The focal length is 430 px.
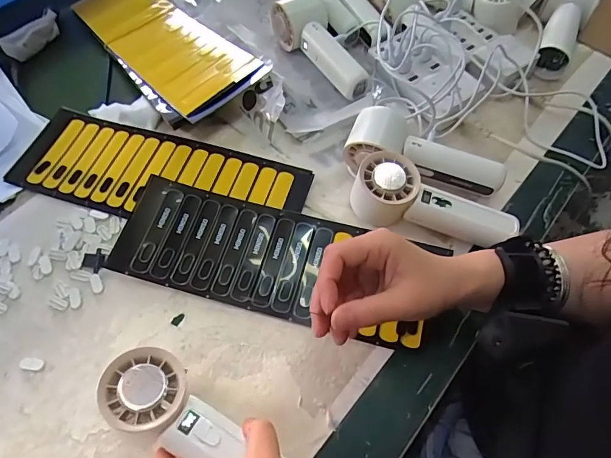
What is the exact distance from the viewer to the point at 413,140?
1.420 feet

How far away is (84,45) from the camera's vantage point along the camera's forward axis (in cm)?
61.3

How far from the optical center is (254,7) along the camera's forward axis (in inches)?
23.34

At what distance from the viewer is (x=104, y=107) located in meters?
0.528

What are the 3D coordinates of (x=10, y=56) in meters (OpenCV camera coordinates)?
(-0.396, -0.232, 0.582)

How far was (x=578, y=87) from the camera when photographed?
1.990 ft

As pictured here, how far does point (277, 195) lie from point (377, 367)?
191 mm

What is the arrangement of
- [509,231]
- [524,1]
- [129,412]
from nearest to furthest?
1. [129,412]
2. [509,231]
3. [524,1]

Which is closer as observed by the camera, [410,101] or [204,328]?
[204,328]

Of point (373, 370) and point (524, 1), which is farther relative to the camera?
point (524, 1)

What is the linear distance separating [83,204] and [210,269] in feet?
0.523

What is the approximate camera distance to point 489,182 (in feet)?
1.417

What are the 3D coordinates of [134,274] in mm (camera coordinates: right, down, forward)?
(-159, 42, 402)

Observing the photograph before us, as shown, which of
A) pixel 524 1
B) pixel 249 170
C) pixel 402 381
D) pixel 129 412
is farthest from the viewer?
pixel 524 1

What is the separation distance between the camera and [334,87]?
0.515m

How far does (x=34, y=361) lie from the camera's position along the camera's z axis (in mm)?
370

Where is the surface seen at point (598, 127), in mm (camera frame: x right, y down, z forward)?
(345, -119, 507)

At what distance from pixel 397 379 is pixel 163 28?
545mm

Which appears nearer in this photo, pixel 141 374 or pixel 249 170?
pixel 141 374

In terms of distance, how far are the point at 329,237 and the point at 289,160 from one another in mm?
102

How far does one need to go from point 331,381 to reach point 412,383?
6.8 centimetres

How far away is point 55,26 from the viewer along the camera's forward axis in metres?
0.619

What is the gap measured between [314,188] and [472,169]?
16.0 centimetres
